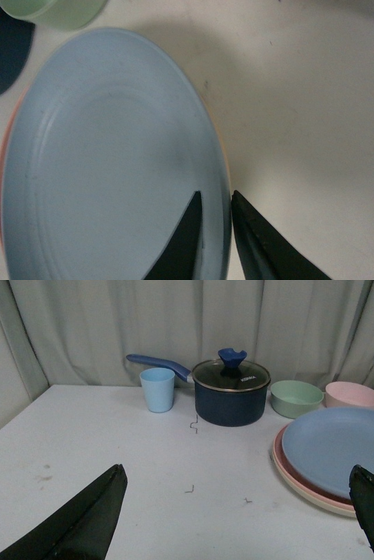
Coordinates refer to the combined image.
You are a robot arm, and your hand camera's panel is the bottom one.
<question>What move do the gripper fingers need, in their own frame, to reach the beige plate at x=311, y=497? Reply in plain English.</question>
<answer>Approximately 14 cm to the right, 23 cm down and 20 cm forward.</answer>
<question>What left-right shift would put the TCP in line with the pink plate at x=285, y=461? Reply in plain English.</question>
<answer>Looks like 12 cm to the right.</answer>
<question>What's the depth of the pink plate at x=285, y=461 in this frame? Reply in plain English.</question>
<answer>46 cm.</answer>
